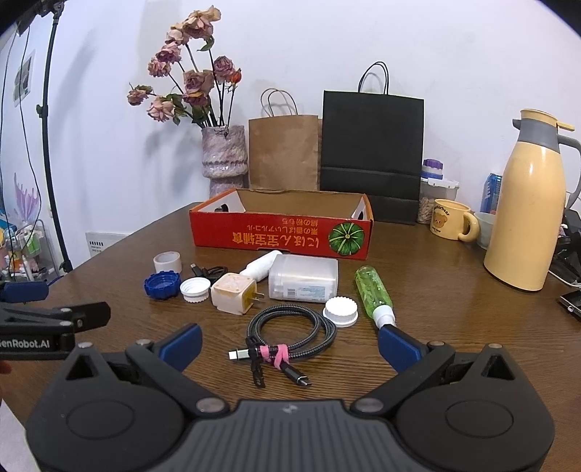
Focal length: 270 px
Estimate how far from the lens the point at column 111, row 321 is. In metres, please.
Estimated at 0.285 m.

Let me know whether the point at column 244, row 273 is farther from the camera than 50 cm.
no

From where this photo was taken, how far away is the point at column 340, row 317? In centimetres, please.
I'd estimate 28.8 cm.

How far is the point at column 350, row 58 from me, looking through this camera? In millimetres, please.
583 mm from the camera.

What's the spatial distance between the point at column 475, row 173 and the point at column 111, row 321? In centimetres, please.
The distance is about 92.1 cm.

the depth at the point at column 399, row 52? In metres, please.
0.540 m.

